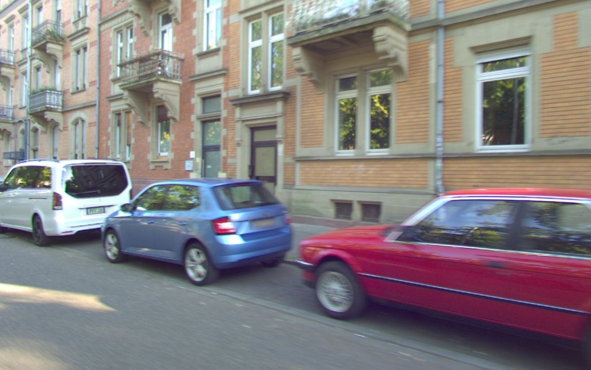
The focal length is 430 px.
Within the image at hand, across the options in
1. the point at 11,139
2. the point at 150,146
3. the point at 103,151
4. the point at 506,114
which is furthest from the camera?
the point at 11,139

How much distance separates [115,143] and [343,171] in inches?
502

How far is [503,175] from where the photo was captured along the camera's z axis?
8.58 metres

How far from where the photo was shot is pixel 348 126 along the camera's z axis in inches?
507

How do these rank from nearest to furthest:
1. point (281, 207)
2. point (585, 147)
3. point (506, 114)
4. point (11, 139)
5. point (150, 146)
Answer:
point (281, 207), point (585, 147), point (506, 114), point (150, 146), point (11, 139)

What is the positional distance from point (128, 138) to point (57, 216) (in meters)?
10.3

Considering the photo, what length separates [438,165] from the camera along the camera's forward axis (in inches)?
365

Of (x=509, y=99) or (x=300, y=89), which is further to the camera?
(x=509, y=99)

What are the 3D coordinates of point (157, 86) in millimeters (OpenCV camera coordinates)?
(-4920, -3406, 15170)

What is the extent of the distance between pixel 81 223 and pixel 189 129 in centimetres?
672

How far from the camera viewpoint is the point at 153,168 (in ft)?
55.2

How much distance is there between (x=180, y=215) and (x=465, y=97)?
249 inches

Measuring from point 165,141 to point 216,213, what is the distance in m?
13.2

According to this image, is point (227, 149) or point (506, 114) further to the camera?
point (227, 149)

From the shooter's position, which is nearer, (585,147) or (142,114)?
(585,147)

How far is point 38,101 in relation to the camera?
22.9m

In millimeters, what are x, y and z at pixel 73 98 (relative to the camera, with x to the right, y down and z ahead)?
(-11555, -4342, 22007)

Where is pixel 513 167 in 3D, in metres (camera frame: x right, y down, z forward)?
(4.22, -0.33, 8.45)

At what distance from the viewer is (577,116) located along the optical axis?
25.4ft

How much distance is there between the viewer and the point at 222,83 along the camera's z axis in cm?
1414

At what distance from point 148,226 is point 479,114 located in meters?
6.91

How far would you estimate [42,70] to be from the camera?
2495cm

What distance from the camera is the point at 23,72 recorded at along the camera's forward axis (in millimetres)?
27057
